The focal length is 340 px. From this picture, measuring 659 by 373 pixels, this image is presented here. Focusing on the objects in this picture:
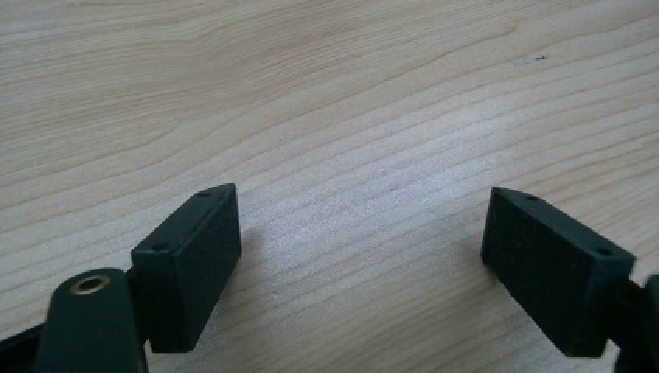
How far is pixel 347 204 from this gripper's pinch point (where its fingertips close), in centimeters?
0.7

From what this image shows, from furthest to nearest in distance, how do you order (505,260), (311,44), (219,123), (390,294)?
(311,44) → (219,123) → (390,294) → (505,260)

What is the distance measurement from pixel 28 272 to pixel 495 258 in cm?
14.1

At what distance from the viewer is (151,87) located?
0.14 meters

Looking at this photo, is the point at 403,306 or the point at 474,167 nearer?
the point at 403,306

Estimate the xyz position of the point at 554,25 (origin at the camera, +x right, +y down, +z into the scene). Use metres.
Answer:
(0.108, -0.078, 0.161)

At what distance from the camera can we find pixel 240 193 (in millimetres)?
120

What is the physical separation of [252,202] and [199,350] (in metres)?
0.05

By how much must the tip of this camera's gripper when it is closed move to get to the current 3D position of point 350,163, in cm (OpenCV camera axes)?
(-0.2, -1.6, 1.2)

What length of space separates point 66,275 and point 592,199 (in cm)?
18.1

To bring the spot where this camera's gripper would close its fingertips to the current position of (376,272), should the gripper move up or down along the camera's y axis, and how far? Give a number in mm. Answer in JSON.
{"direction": "down", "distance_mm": 20}

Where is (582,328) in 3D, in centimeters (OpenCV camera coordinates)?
(4.9, 2.7, 6.4)

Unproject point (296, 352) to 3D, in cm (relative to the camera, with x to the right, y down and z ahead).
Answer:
(-1.0, 4.9, 9.9)

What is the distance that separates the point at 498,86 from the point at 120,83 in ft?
0.53

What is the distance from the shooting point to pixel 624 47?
15.5 cm

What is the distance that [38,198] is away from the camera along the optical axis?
0.12m

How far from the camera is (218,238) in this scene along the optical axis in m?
0.08

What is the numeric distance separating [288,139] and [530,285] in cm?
9.1

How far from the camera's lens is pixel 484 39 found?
15.6cm

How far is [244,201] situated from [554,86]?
0.14 m

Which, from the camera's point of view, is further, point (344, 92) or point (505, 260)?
point (344, 92)

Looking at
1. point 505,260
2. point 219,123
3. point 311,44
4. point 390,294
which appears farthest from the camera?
point 311,44

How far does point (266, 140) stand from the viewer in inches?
5.10

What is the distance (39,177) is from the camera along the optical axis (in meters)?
0.12

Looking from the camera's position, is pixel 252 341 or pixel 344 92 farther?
pixel 344 92

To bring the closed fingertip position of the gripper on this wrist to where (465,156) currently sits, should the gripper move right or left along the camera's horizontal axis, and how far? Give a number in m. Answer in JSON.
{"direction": "right", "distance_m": 0.042}

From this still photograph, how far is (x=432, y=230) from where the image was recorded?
0.12m
